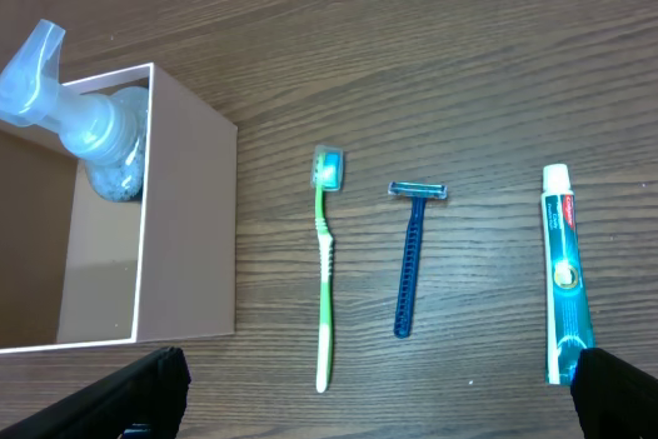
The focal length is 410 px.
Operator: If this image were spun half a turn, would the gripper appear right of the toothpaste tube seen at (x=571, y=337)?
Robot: Yes.
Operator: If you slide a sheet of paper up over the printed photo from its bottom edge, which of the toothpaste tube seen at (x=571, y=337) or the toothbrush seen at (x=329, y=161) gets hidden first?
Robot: The toothpaste tube.
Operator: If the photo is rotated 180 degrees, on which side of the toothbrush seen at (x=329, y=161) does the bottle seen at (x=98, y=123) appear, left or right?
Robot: Right.
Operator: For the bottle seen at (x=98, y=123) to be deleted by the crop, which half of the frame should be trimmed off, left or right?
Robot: Left.
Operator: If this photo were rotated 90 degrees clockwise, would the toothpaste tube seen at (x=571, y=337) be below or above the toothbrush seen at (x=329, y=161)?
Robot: Below.
